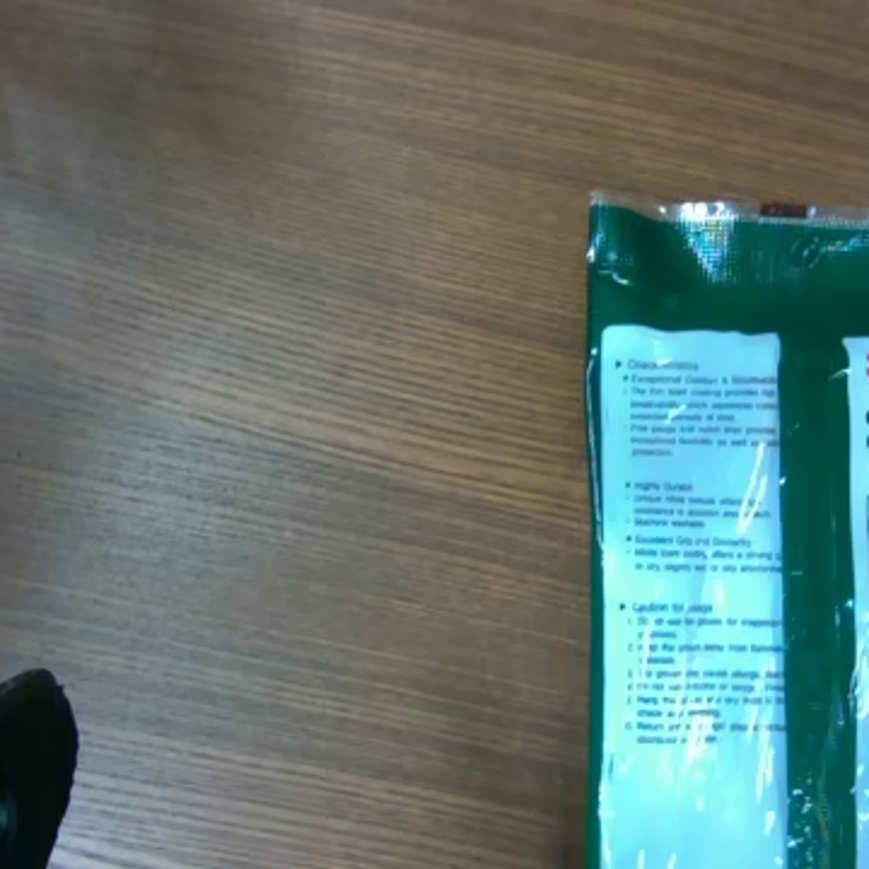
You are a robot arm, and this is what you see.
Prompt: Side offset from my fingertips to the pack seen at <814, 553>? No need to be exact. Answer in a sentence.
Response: For the fingers to line up with the pack seen at <814, 553>, the hand should shift 10cm to the right.

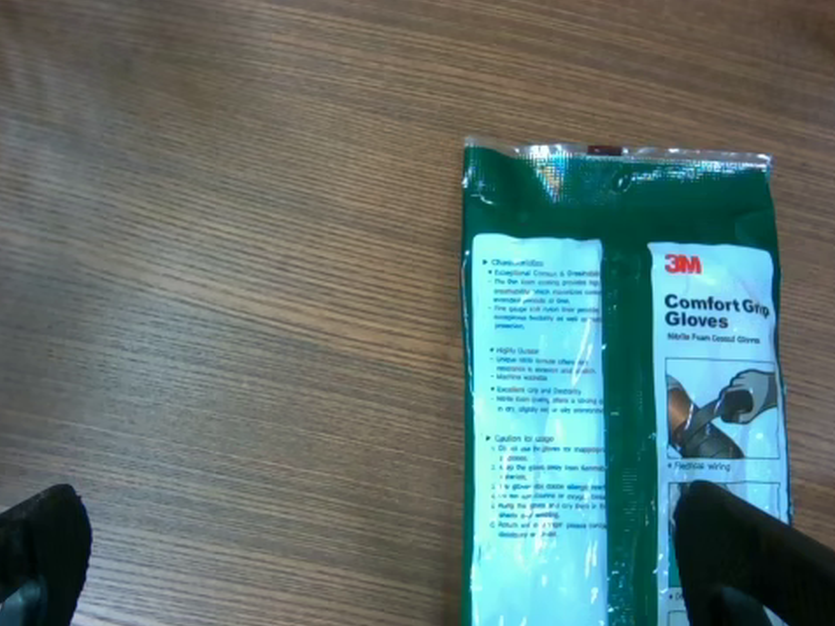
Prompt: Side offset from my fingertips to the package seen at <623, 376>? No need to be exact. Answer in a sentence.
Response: For the fingers to line up with the package seen at <623, 376>, the hand should shift 9cm to the right.

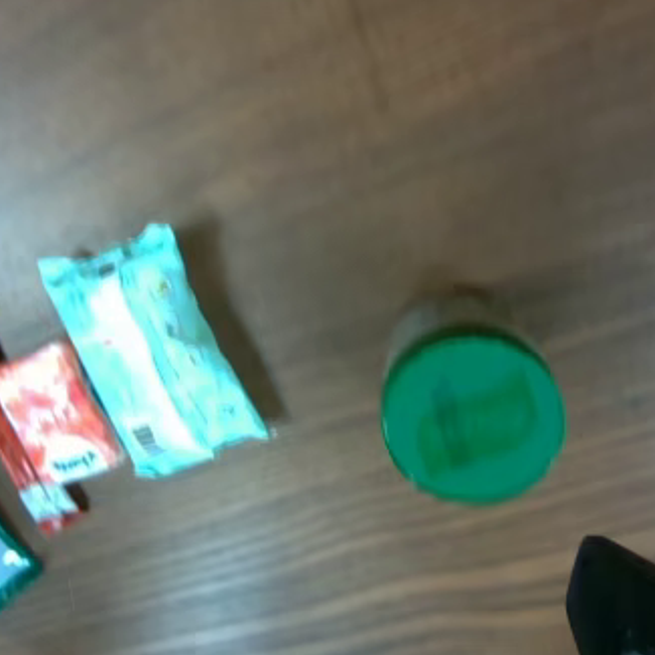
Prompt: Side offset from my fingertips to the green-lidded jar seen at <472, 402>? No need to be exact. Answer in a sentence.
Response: For the fingers to line up with the green-lidded jar seen at <472, 402>, the hand should shift 8cm to the right.

